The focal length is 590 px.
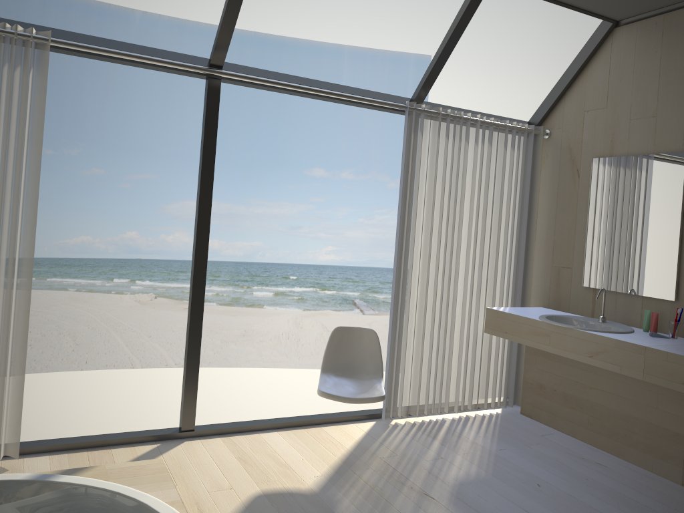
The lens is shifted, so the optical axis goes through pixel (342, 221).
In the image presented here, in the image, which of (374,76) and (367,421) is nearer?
(367,421)

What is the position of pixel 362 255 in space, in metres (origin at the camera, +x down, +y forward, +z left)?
(0.84, 14.41, -0.50)

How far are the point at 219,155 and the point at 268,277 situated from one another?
3.06 metres

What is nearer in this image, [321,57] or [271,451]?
[271,451]

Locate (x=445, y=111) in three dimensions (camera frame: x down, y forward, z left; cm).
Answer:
(-73, 397, -70)

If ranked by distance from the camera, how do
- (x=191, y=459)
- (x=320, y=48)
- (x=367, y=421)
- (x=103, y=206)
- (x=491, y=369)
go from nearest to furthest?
(x=191, y=459) < (x=367, y=421) < (x=491, y=369) < (x=103, y=206) < (x=320, y=48)

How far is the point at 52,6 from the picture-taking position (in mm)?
12047

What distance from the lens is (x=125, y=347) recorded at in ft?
42.6

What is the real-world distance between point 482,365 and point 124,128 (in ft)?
35.3

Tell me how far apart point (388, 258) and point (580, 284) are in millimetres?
10462

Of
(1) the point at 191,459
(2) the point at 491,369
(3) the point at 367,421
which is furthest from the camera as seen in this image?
(2) the point at 491,369

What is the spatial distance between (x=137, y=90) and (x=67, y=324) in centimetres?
522

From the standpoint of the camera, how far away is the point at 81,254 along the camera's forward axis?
41.1ft

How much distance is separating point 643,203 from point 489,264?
108cm

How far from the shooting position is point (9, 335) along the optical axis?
9.23 feet

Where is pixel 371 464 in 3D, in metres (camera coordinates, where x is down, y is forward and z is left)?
(1.31, 3.18, -0.16)

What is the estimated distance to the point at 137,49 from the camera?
3.17 m

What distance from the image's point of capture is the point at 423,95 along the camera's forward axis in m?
3.95

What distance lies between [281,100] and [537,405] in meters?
11.0

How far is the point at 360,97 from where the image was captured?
365cm

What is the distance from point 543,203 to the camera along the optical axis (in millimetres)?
4398

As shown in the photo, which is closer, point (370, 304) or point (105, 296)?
point (105, 296)

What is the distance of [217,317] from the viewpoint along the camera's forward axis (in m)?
13.7
